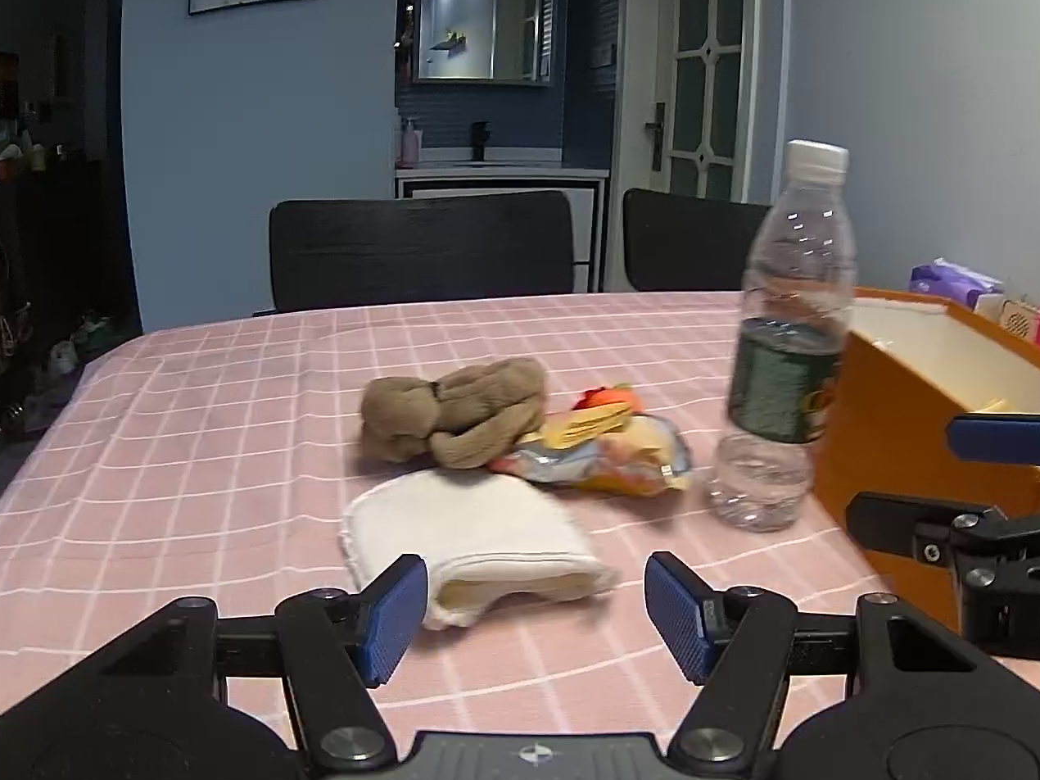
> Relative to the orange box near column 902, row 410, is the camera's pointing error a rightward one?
no
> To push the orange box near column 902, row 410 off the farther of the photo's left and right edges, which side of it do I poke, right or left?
right
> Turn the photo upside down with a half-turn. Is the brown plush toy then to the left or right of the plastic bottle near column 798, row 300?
right
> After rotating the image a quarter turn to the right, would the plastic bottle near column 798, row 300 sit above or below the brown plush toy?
below
